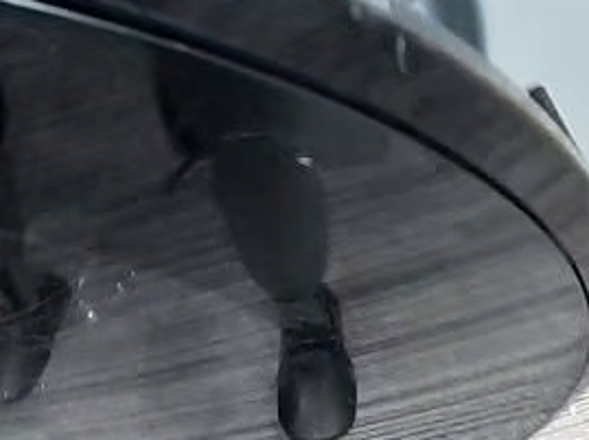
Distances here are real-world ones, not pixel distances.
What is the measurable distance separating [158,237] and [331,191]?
30mm

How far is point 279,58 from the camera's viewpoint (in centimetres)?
10.0

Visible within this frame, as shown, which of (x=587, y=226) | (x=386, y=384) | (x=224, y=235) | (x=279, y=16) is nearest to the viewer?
(x=279, y=16)

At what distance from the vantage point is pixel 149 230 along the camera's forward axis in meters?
0.120

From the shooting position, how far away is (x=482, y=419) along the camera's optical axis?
0.878ft

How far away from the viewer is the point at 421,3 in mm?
215

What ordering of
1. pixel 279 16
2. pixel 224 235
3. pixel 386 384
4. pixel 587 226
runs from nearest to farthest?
pixel 279 16, pixel 224 235, pixel 587 226, pixel 386 384

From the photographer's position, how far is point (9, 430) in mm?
181

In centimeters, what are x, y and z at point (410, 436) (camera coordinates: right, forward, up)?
(3.8, 26.5, -7.6)

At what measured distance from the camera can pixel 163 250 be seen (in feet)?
0.405

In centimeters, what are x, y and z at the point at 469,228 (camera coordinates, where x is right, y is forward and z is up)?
(3.2, 14.7, -0.2)

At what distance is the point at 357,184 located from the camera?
0.123 m

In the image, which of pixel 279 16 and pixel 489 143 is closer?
pixel 279 16

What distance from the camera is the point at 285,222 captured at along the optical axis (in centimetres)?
12.5

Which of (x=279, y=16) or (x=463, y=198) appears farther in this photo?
(x=463, y=198)

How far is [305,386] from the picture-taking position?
0.632ft

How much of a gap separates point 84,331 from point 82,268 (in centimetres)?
3.4

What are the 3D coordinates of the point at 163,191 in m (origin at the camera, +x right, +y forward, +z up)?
(-0.021, 0.114, 0.005)

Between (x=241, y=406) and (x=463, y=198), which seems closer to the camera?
(x=463, y=198)

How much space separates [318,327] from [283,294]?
0.022m

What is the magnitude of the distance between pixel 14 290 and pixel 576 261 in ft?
0.390

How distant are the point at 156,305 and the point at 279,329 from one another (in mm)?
34

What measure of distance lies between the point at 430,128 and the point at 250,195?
0.098 ft
